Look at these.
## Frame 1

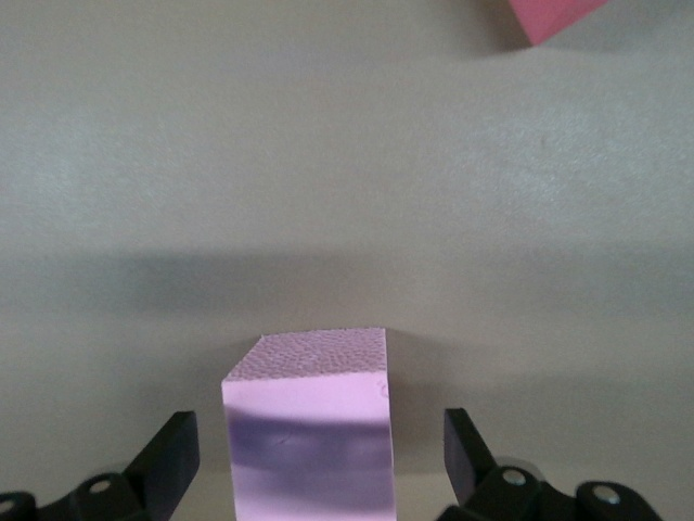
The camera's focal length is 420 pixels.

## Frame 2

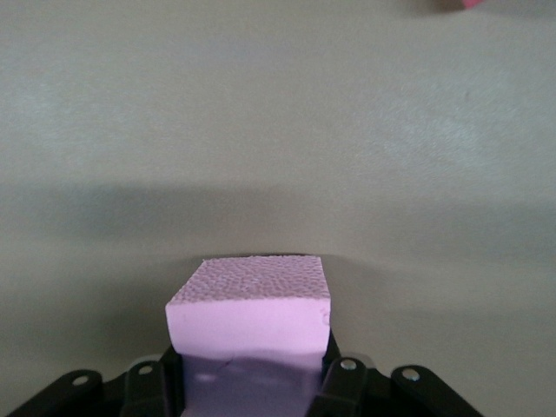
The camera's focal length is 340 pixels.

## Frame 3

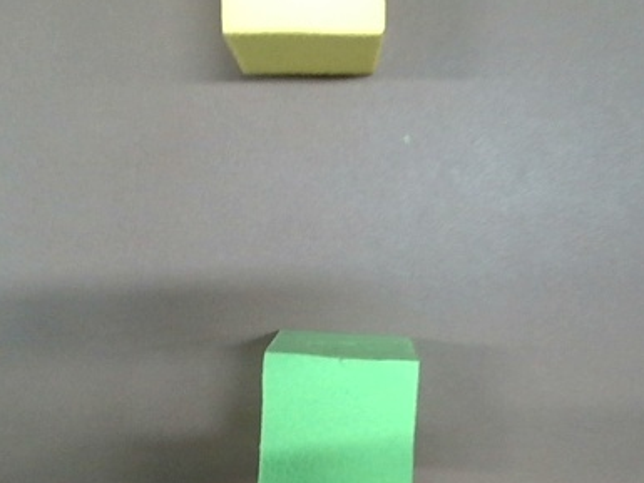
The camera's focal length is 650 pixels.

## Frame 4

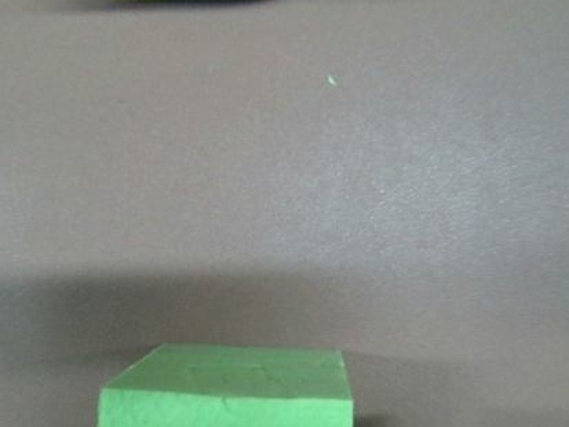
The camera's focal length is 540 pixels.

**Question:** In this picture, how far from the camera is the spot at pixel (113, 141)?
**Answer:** roughly 0.18 metres

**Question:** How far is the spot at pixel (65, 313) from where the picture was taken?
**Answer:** roughly 0.18 metres

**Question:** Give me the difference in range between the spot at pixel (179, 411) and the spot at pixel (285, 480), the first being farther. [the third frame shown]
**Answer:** roughly 0.05 metres

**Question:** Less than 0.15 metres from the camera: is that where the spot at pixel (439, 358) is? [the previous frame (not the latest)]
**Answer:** nope

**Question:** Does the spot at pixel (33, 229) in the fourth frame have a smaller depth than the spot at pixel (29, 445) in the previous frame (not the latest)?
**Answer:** yep

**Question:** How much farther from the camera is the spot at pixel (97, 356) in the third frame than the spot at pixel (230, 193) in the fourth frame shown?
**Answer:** 0.12 metres

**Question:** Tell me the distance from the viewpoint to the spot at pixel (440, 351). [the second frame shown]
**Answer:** roughly 0.19 metres

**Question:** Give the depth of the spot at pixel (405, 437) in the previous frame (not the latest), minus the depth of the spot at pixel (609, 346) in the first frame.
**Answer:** 0.05 metres

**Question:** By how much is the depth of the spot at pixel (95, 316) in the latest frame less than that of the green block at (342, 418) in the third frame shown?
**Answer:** 0.07 metres

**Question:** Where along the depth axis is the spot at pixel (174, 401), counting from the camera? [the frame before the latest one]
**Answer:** roughly 0.30 metres

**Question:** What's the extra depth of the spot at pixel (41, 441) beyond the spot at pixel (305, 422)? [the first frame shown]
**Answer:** roughly 0.08 metres

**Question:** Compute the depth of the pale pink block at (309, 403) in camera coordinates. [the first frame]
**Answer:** roughly 0.14 metres

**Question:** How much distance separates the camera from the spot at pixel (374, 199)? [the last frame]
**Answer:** roughly 0.18 metres

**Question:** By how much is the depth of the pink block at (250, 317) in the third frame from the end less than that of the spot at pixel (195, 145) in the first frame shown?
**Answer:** 0.08 metres

